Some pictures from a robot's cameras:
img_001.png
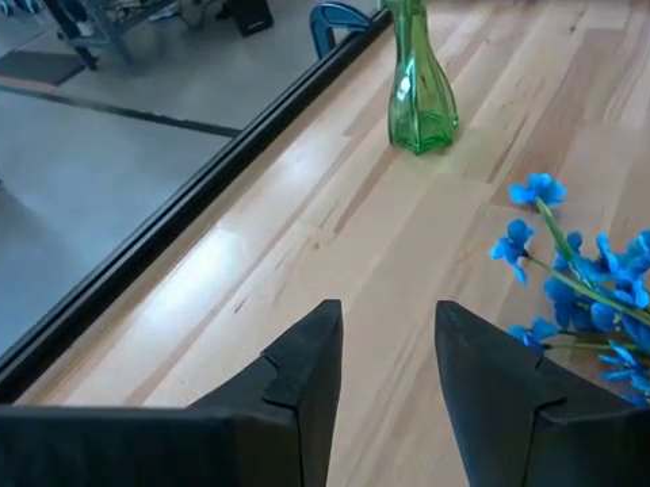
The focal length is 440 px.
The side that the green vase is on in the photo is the right.
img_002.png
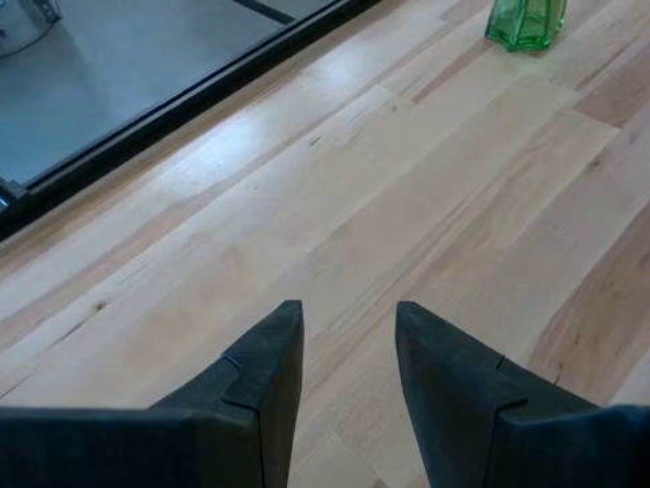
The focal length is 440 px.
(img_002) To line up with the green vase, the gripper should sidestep right.
